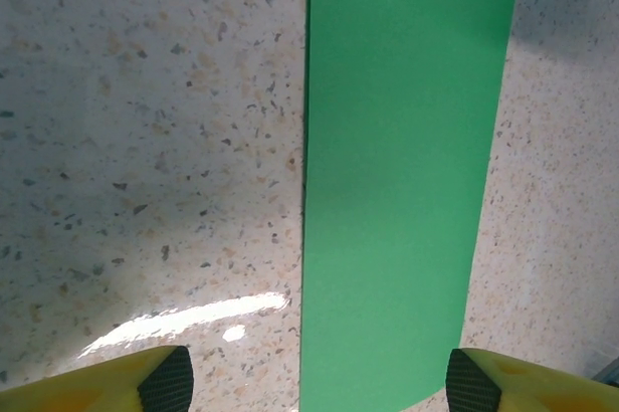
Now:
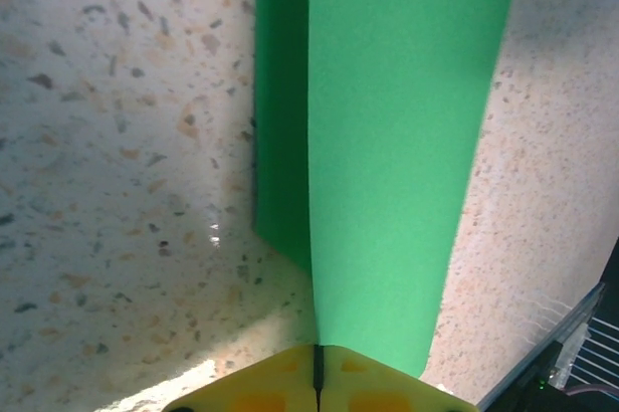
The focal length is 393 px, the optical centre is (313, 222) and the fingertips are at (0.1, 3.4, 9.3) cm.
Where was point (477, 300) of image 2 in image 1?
[509, 317]
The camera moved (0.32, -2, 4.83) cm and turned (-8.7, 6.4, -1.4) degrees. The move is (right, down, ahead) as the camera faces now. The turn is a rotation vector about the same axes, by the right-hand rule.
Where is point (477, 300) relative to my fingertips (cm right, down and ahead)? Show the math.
Same point in image 1: (509, 317)
Lens distortion: small
Without the rotation = (509, 317) rotated by (8.7, -6.4, 1.4) degrees = (451, 257)
Parallax in y = 257 - 300 = -43 px
Pixels from centre = 257 - 222 = 35 px
Depth = (focal length * move down - pixels from centre * move ahead) / parallax = (393 * (-2) - 35 * 4.83) / (-43) = (-786 - 169.05) / (-43) = -955.05 / (-43) = 22.2 cm
Right of the camera ≈ 9.4 cm
Down from the camera ≈ 4.5 cm
From the fingertips = (right, down, depth) - fingertips = (9.4, 4.5, 22.2) - (0.1, 3.4, 9.3) = (9.3, 1.1, 12.9) cm
Is that point where the fingertips would close? no
